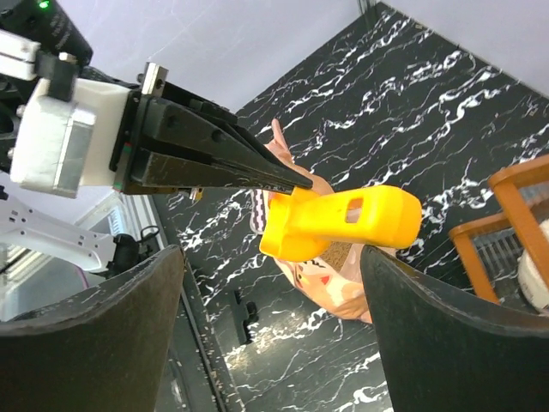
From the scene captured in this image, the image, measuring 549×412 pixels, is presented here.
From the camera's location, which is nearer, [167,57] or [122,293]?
[122,293]

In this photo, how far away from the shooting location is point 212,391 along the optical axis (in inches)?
22.77

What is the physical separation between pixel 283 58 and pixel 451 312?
0.863 m

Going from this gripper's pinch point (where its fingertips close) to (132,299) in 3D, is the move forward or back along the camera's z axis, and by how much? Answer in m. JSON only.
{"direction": "back", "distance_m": 0.056}

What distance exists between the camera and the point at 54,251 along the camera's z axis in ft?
1.721

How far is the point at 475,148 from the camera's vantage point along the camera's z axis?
563 millimetres

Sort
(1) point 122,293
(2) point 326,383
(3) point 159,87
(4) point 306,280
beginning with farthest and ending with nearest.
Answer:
(2) point 326,383, (4) point 306,280, (3) point 159,87, (1) point 122,293

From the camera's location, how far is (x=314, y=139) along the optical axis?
27.99 inches

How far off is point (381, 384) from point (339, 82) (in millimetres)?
599

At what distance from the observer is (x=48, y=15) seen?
193 mm

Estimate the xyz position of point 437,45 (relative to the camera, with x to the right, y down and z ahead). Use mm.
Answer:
(326, -335, 680)

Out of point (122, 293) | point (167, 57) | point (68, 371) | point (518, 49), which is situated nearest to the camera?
point (68, 371)

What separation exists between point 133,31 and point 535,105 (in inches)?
29.37

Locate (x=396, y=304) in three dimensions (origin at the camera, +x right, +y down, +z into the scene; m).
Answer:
(0.037, 0.029, 0.104)

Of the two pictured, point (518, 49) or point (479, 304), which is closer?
point (479, 304)

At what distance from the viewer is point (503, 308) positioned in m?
0.079

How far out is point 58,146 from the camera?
0.149 meters

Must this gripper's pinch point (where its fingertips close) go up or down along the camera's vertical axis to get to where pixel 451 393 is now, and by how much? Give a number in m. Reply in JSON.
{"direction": "down", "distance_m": 0.021}

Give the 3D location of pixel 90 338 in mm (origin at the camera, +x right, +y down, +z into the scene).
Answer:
(-41, 28, 72)

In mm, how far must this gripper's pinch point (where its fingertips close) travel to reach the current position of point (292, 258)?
103

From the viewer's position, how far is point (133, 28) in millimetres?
658

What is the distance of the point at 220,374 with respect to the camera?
589mm

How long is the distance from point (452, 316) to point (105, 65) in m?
0.794

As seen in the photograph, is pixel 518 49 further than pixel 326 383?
Yes

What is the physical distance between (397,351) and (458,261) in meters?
0.466

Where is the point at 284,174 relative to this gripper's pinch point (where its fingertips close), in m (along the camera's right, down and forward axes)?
(0.006, -0.044, 0.088)

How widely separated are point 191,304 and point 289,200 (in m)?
0.505
